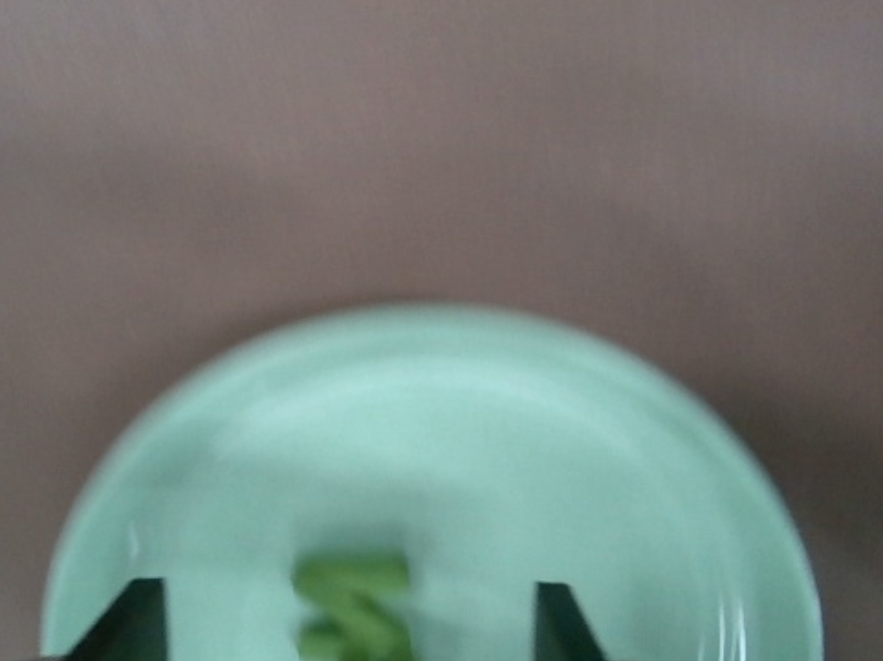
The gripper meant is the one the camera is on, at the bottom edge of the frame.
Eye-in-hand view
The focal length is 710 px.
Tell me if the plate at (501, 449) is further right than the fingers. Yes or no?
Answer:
Yes.
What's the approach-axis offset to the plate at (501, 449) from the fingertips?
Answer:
28 millimeters.
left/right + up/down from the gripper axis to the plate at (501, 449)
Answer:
39 millimeters to the right, 37 millimeters up.
